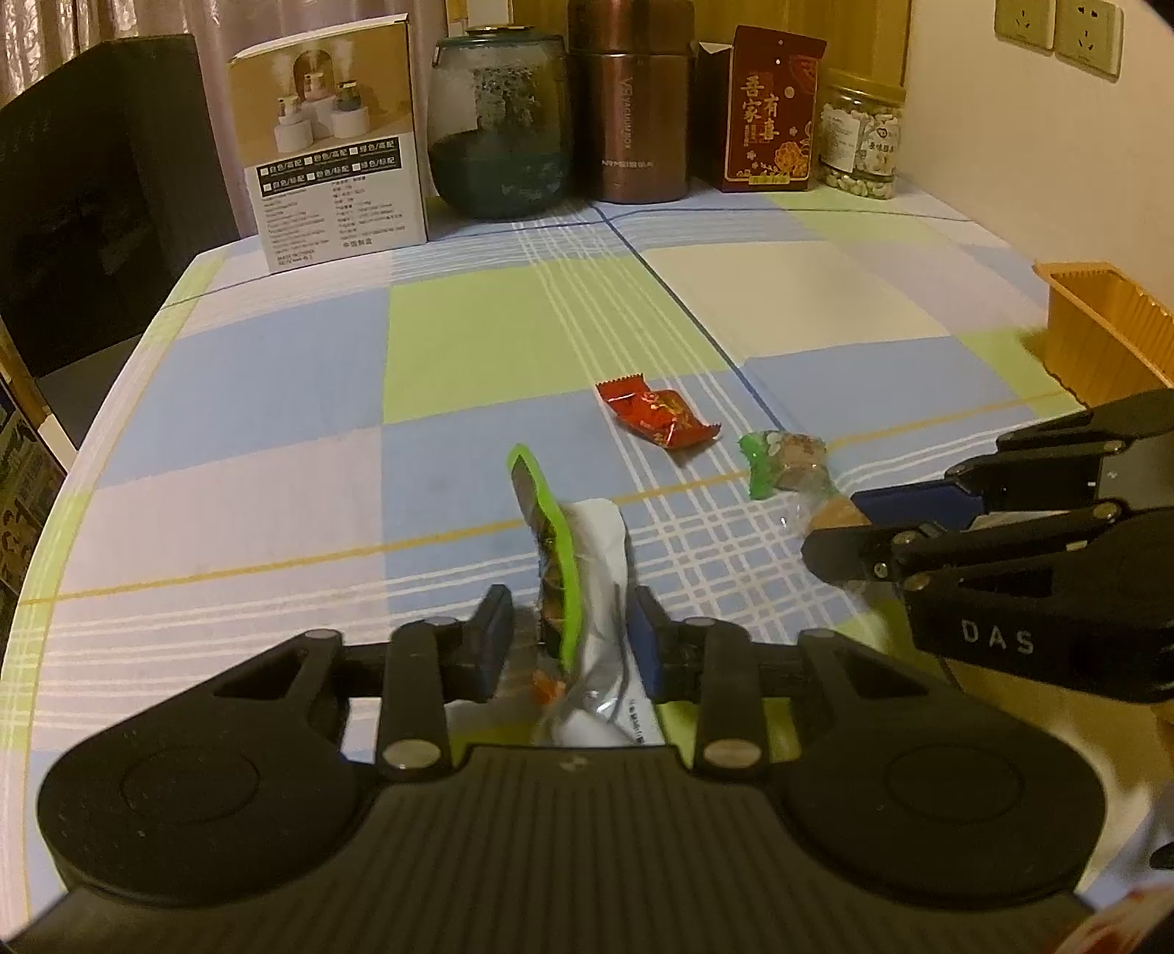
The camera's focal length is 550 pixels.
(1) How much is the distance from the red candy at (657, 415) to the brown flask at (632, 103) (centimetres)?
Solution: Roughly 32.3 centimetres
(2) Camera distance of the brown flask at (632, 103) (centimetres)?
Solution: Roughly 38.6 centimetres
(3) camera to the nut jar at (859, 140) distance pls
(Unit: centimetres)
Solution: Roughly 45.1 centimetres
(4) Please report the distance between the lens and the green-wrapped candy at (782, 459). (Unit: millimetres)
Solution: Roughly 210 millimetres
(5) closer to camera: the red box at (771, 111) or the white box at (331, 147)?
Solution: The white box
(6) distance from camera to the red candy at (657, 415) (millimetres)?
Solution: Roughly 225 millimetres
